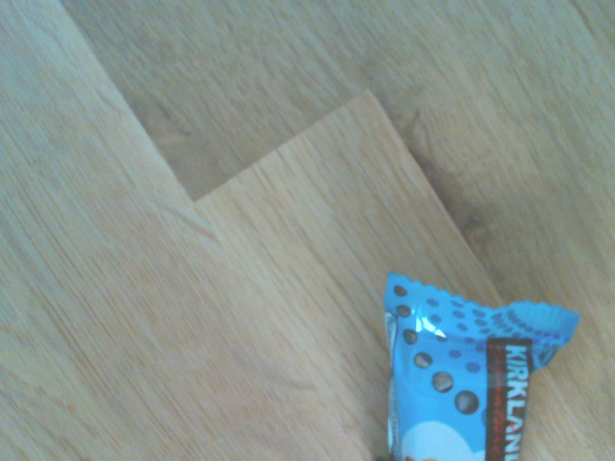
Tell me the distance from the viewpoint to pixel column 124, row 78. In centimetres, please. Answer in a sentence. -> The distance between the lens and pixel column 124, row 78 is 14.1 cm.
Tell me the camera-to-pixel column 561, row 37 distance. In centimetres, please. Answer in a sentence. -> From the viewpoint of this photo, pixel column 561, row 37 is 13.9 cm away.
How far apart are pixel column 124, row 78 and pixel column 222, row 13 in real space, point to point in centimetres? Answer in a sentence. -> Between pixel column 124, row 78 and pixel column 222, row 13, the distance is 2.8 cm.
